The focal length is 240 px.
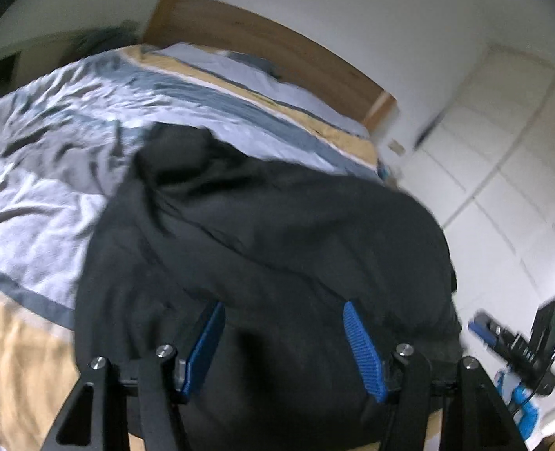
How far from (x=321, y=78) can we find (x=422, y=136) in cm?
104.3

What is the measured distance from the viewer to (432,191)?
155.9 centimetres

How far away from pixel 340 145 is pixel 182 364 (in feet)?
4.613

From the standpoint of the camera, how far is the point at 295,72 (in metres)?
1.382

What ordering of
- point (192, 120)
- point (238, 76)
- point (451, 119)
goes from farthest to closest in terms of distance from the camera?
1. point (451, 119)
2. point (238, 76)
3. point (192, 120)

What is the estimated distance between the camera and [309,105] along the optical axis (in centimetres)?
129.6

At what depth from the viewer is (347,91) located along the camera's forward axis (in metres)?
1.478

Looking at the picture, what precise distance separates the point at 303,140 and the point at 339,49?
95.9 cm

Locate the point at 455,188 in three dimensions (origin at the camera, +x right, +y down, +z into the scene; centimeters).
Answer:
(126.7, -28.8, 136.6)

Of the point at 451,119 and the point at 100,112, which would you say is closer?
the point at 100,112

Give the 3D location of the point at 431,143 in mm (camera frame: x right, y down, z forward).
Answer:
(1301, -723, 1670)

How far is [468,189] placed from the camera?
1258 millimetres

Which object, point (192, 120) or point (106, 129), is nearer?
point (106, 129)

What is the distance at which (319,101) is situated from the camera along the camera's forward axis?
1.348 m

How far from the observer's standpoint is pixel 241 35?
1185mm

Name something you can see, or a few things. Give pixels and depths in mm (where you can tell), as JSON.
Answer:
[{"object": "wooden headboard", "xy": [272, 42], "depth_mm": 1241}, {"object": "bed cover", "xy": [53, 164]}, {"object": "black padded jacket", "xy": [272, 258]}]

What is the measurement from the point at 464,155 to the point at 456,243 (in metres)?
0.684

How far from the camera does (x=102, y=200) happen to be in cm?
28.8
